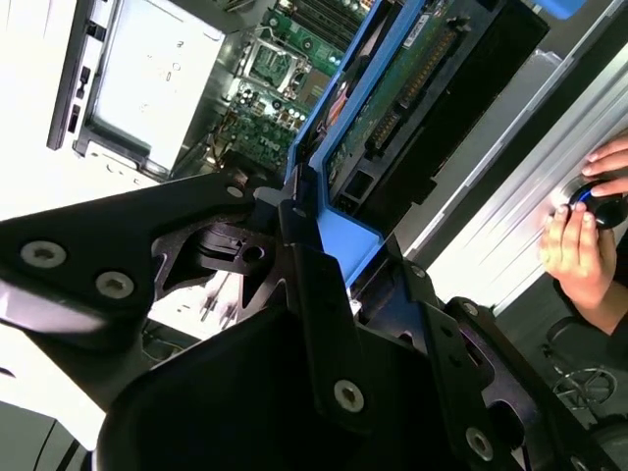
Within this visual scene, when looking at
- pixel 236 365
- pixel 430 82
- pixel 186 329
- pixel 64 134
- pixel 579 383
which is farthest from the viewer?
pixel 579 383

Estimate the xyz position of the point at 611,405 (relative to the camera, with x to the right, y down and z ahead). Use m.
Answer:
(1.306, 0.752, 1.679)

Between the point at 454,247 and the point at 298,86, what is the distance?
0.32 m

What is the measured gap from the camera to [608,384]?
5.497ft

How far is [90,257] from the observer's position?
69 millimetres

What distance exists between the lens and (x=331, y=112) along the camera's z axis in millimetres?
194

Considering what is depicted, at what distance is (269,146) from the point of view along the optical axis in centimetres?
48.5

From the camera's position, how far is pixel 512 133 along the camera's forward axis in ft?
1.04

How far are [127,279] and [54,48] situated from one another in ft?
1.03

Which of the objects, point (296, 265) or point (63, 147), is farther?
point (63, 147)

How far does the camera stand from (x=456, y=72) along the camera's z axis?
0.11m

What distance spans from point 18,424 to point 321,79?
4.127 feet

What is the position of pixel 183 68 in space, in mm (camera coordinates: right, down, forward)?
(-104, -133, 309)

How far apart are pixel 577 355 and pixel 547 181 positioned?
0.51 metres

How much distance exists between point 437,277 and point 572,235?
0.19 meters

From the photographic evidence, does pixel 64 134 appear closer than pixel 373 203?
No

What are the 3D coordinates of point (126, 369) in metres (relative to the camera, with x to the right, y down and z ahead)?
(-0.032, 0.023, 0.067)

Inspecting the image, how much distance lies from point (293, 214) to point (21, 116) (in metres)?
0.33

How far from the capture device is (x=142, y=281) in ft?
0.23

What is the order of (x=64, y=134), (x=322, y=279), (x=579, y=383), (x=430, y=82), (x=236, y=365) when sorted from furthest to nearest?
1. (x=579, y=383)
2. (x=64, y=134)
3. (x=430, y=82)
4. (x=322, y=279)
5. (x=236, y=365)

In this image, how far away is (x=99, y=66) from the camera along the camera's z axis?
12.08 inches

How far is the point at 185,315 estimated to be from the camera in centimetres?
65.3

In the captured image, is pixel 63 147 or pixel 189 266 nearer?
pixel 189 266
